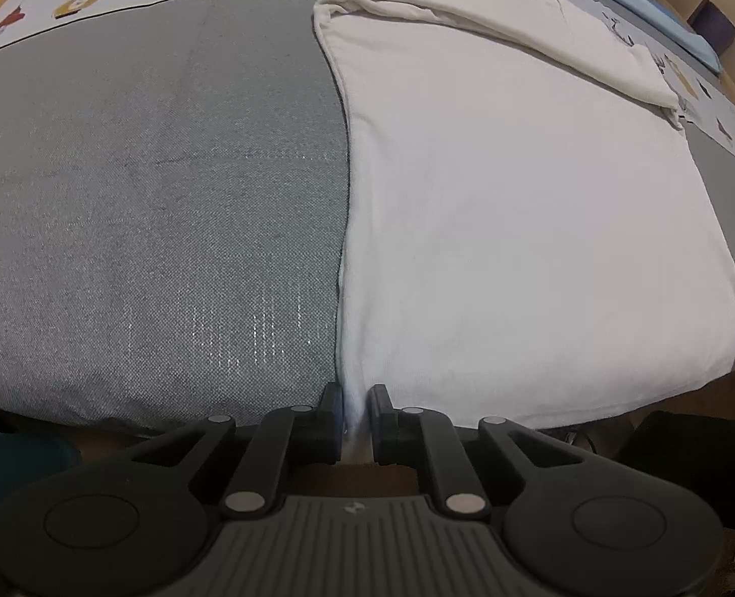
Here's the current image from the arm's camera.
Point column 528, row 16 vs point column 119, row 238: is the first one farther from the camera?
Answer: Yes
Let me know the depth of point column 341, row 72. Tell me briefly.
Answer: Measured from the camera, point column 341, row 72 is 0.227 m away.
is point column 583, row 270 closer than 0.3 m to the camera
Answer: Yes
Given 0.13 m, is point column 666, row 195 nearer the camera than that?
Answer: No
